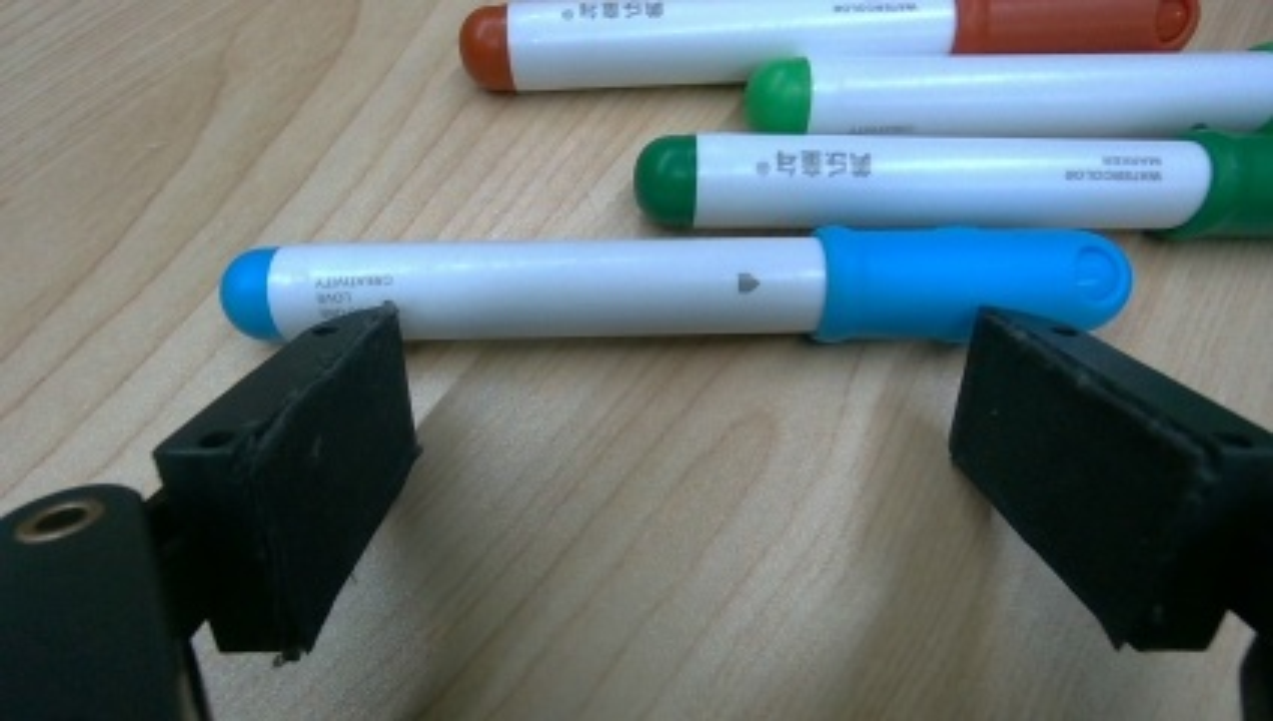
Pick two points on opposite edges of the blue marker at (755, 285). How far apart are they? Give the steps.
Real size ≈ 13.3 cm
Edges: (223, 285), (1130, 285)
Size in the image = 1130 − 223 = 907 px
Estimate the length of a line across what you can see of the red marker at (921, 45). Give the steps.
Real size ≈ 13.3 cm
Edges: (460, 45), (1184, 45)
Size in the image = 1184 − 460 = 724 px
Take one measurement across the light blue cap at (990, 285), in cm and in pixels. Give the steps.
Real size ≈ 4.5 cm
Edges: (827, 285), (1130, 285)
Size in the image = 1130 − 827 = 303 px
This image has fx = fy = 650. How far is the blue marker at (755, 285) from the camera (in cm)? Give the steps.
Distance = focal length × real size / size in the image = 650 × 13.3 / 907 = 9.5 cm
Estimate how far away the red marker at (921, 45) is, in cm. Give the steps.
Distance = focal length × real size / size in the image = 650 × 13.3 / 724 = 11.9 cm
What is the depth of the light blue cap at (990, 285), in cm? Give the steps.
Distance = focal length × real size / size in the image = 650 × 4.5 / 303 = 9.7 cm
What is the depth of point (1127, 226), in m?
0.107
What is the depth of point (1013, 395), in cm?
7.7
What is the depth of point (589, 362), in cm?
10.4
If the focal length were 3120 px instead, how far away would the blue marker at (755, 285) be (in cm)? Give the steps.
Distance = focal length × real size / size in the image = 3120 × 13.3 / 907 = 45.8 cm
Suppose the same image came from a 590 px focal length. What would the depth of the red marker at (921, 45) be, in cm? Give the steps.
Distance = focal length × real size / size in the image = 590 × 13.3 / 724 = 10.8 cm
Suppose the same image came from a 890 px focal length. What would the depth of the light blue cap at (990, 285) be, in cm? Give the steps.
Distance = focal length × real size / size in the image = 890 × 4.5 / 303 = 13.2 cm
